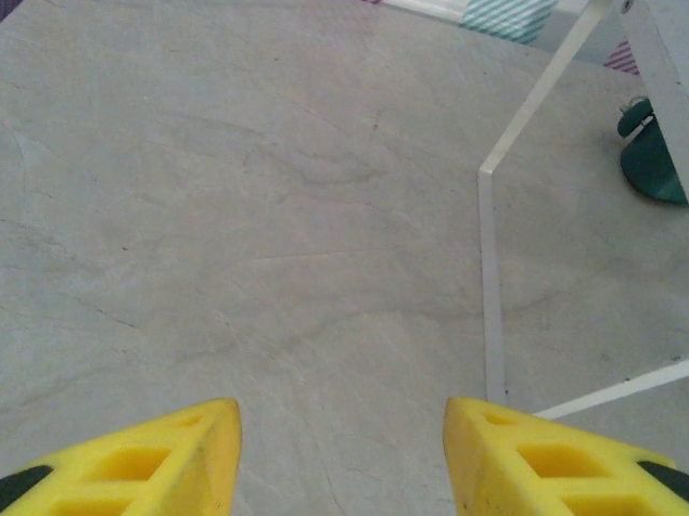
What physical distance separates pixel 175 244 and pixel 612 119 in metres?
0.428

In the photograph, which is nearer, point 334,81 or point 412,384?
point 412,384

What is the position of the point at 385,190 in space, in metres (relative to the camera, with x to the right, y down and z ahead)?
(0.031, -0.051, 0.324)

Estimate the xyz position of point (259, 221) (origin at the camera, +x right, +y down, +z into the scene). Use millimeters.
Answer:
(-57, -25, 288)

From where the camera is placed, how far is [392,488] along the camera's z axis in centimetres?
22.0

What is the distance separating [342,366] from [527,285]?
0.149 meters

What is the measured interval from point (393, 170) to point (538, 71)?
9.37 inches

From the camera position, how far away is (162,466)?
0.062 m

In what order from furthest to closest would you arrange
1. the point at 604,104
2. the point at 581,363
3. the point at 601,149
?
the point at 604,104, the point at 601,149, the point at 581,363

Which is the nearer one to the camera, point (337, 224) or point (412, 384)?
point (412, 384)

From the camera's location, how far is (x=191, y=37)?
14.61 inches

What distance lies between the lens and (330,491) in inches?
8.43

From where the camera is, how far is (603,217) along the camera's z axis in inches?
13.92

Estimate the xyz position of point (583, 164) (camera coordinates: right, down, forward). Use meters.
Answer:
(0.215, -0.084, 0.383)

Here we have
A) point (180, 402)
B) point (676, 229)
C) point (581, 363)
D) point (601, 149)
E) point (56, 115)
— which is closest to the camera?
point (180, 402)

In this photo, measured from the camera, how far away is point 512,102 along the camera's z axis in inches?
16.18

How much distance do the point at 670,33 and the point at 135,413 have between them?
30.4 cm

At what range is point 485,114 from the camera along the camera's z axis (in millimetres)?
393

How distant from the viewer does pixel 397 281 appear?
285 mm

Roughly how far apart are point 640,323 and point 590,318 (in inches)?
1.58

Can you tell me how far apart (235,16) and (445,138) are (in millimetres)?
229

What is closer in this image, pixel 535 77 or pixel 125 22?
pixel 125 22

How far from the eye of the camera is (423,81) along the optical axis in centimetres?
40.1
